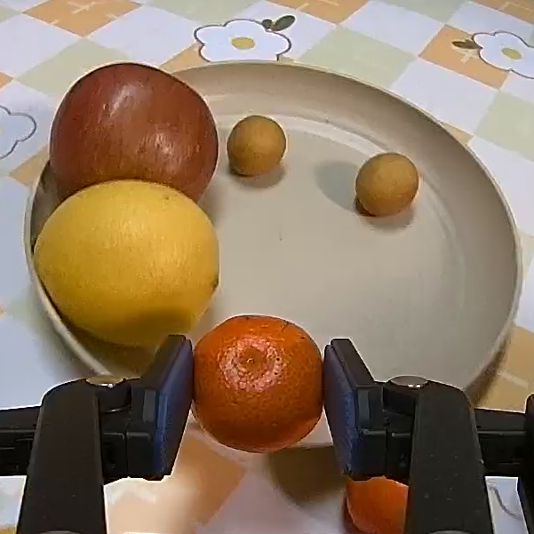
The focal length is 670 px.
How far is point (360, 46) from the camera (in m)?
0.40
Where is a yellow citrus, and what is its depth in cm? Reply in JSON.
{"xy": [125, 262], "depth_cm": 20.4}
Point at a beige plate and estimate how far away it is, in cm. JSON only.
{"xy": [481, 217], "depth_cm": 27.6}
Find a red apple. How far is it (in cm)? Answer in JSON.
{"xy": [132, 127], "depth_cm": 23.5}
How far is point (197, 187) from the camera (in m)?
0.25
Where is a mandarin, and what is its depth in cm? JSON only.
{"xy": [258, 380], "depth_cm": 14.7}
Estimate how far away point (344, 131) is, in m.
0.32
